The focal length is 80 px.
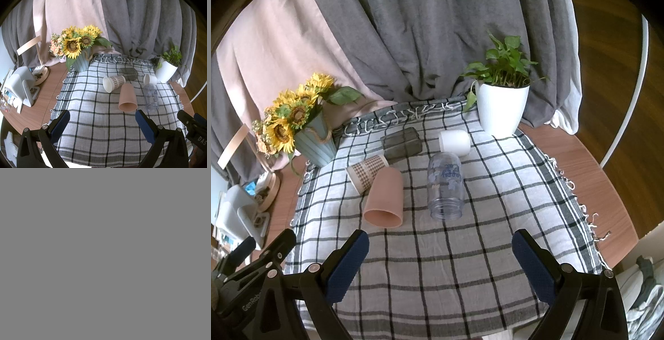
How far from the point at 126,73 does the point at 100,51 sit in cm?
26.8

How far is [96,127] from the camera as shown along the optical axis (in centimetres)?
26.6

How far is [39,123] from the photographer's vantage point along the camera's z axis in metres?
0.25

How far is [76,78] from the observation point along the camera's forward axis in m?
0.43

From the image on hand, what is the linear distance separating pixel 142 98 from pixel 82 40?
379mm

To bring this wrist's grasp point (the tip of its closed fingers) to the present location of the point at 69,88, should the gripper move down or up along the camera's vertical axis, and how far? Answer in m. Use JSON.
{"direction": "up", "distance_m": 0.029}

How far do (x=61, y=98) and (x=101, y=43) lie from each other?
1.145 ft

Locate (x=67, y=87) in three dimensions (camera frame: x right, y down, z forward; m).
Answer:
(-0.181, -0.001, 0.386)

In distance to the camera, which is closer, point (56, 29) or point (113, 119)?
point (113, 119)

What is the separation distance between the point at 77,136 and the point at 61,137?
0.07m

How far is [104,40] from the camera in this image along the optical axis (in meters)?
0.40

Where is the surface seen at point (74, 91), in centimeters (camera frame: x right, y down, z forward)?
(-13.7, 1.7, 37.2)

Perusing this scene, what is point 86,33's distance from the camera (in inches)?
11.24

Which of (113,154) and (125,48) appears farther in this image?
(125,48)

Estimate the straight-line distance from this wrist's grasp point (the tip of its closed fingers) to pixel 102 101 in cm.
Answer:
21.1

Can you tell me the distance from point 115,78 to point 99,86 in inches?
3.72

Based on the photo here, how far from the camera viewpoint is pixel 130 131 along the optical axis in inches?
9.95

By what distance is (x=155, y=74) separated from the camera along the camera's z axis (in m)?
0.48

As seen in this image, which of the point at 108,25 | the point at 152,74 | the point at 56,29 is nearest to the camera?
the point at 56,29

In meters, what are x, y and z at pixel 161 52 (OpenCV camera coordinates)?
(0.463, -0.278, 0.457)

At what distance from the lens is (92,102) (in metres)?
0.34

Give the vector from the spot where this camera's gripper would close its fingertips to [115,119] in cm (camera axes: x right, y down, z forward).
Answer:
(4.9, 8.7, 15.7)

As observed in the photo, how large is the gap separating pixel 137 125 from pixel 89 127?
0.18m

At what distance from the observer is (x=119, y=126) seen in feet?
0.88

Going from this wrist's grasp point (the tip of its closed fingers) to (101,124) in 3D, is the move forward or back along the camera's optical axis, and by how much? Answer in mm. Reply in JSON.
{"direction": "forward", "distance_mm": 143}

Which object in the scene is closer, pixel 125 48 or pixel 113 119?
pixel 113 119

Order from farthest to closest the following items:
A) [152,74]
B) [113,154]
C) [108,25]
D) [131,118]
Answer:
1. [152,74]
2. [108,25]
3. [131,118]
4. [113,154]
